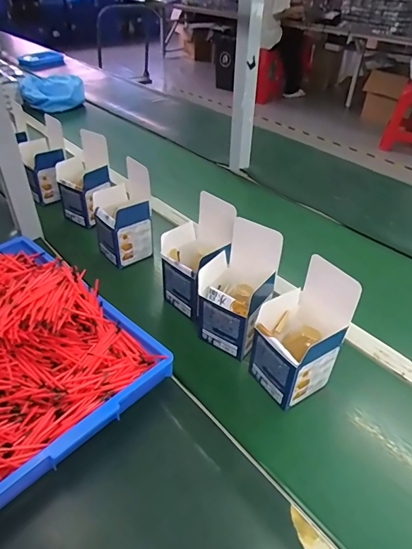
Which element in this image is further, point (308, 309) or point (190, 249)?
point (190, 249)

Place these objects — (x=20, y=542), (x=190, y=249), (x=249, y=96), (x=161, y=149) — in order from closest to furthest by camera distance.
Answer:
(x=20, y=542), (x=190, y=249), (x=249, y=96), (x=161, y=149)

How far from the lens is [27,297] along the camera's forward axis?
55.1 cm

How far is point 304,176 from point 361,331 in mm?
595

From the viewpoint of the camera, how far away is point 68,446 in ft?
1.384

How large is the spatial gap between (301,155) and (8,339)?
35.16 inches

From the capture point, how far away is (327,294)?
0.498 m

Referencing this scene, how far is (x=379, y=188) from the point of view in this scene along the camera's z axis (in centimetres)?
100.4

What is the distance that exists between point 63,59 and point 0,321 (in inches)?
98.10

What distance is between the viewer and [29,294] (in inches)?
21.89

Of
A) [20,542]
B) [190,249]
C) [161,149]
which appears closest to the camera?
[20,542]

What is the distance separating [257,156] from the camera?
3.642ft

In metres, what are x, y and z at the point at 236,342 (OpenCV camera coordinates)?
(0.045, 0.100, 0.575)

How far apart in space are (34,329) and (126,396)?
0.520 ft

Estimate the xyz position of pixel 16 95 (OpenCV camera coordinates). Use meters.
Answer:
(-0.754, -0.715, 1.567)

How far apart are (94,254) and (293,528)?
1.978 ft

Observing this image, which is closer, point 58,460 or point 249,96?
point 58,460

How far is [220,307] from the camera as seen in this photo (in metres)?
0.566

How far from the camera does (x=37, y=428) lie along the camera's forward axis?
18.12 inches

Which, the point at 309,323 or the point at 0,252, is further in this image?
the point at 0,252

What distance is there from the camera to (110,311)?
589 mm

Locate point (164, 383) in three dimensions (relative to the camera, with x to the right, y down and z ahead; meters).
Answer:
(-0.058, 0.151, 0.543)

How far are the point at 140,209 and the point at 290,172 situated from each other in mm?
554
